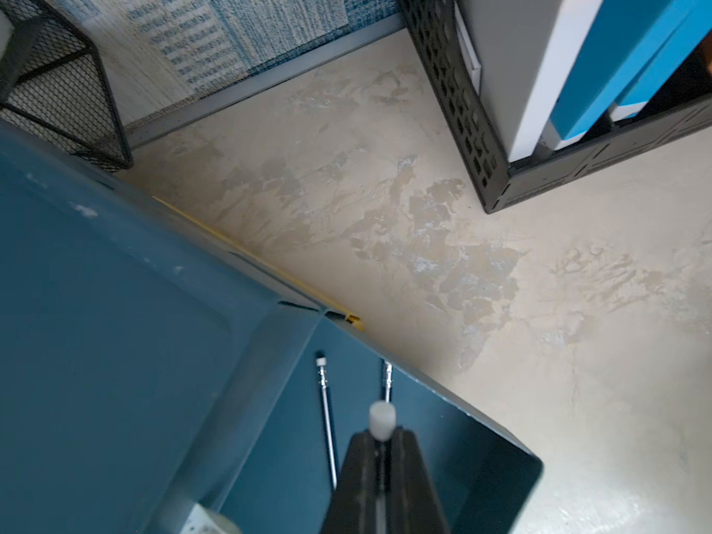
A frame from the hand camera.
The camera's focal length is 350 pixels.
camera to the dark pencil at column 388, row 381 distance pls
Answer:
I'd say 248 mm.
Can you tell how far the point at column 387, row 407 is from the camera?
Answer:
Around 90 mm.
Farther one, the point at column 249, row 138 or the point at column 222, row 431?
Answer:
The point at column 249, row 138 is the farther one.
I want to know how far the point at column 395, row 97 is from the camera.
Answer:
Depth: 361 mm.
How far away from the viewer does the point at column 554, row 443 sit?
Answer:
Close to 288 mm.
Tell me which of the point at column 137, row 69 and the point at column 680, row 530 is more distant from the lens.
Answer:
I think the point at column 137, row 69.
Tell me how far it is between the point at column 222, row 431 and the dark pencil at column 388, row 381.
Answer:
The distance is about 135 mm.
